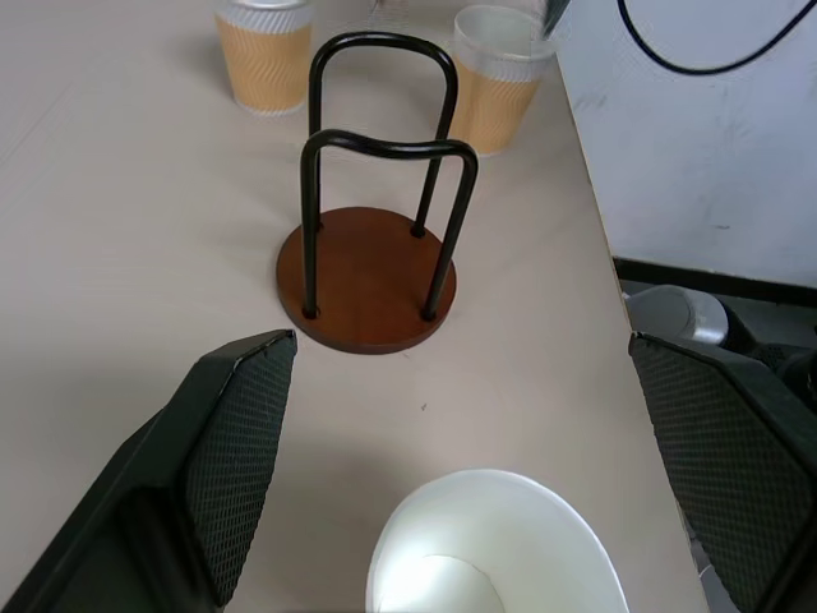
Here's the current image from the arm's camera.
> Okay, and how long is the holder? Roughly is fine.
0.15m
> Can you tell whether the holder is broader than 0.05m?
Yes
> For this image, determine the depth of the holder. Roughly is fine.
0.30m
